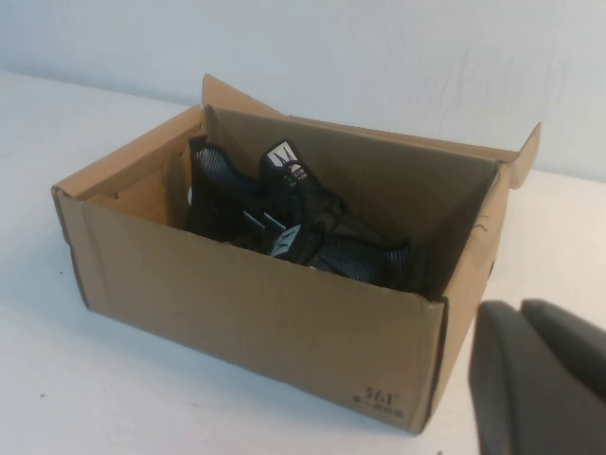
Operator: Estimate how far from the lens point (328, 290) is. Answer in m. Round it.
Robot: 0.37 meters
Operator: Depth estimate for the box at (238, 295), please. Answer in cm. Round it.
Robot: 42 centimeters
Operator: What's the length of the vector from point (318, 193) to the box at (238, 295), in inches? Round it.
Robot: 6 inches
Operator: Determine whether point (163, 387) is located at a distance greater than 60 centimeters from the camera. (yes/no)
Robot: No
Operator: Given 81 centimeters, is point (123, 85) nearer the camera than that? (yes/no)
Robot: No
